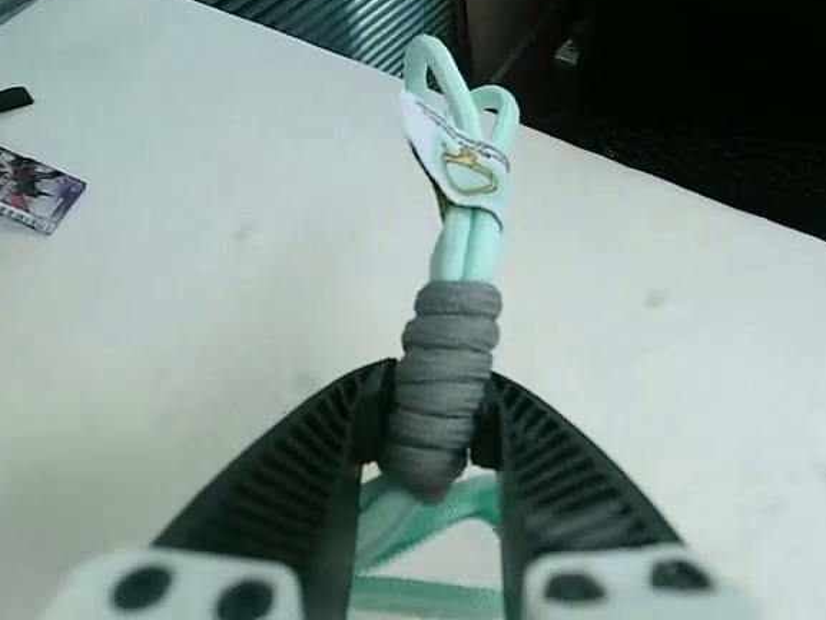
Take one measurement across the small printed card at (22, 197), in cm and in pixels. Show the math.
True size ≈ 4.3 cm
Endpoints: (13, 220), (38, 162)
Size in the image = √((38 − 13)² + (220 − 162)²) = 63 px
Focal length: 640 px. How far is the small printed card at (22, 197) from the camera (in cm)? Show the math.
Depth = focal length × true size ÷ size in the image = 640 × 4.3 ÷ 63 = 43.7 cm
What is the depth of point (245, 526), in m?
0.086
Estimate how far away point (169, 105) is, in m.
0.486
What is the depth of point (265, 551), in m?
0.082
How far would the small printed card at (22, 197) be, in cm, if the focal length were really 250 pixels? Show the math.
Depth = focal length × true size ÷ size in the image = 250 × 4.3 ÷ 63 = 17.1 cm
